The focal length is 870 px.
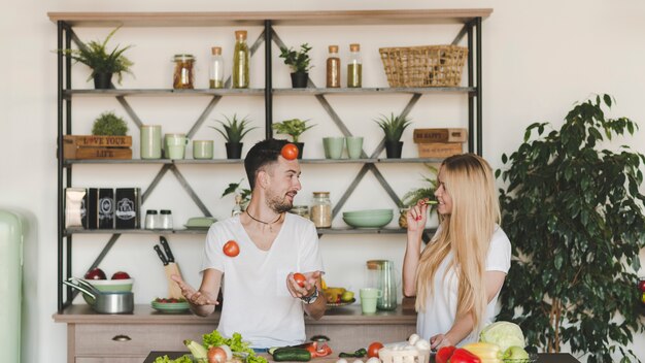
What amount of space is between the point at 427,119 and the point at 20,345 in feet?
8.43

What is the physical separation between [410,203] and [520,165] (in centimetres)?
64

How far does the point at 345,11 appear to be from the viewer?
459 cm

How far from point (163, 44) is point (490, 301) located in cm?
255

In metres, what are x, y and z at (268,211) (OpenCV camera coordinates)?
(-0.22, 0.13, 3.61)

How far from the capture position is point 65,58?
15.9ft

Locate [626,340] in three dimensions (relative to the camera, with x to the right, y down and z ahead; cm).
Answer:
(158, 83, 451)

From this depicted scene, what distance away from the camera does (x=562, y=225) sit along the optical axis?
4.38 m

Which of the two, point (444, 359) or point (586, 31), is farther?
point (586, 31)

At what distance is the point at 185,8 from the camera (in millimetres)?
4941

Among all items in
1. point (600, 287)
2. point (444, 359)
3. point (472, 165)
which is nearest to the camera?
point (444, 359)

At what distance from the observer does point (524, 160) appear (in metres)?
4.57

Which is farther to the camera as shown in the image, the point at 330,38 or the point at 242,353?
the point at 330,38

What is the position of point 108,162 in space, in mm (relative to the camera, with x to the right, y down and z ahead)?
(-1139, -102, 4625)

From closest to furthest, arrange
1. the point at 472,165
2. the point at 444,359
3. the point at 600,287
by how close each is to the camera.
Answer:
1. the point at 444,359
2. the point at 472,165
3. the point at 600,287

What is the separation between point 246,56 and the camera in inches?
184

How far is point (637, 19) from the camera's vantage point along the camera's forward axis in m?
4.91

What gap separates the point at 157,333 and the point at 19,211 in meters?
1.15

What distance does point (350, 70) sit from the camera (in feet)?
15.4

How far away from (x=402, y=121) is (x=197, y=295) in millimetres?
1845

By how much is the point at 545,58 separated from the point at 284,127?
155 cm

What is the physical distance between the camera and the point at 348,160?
462 cm
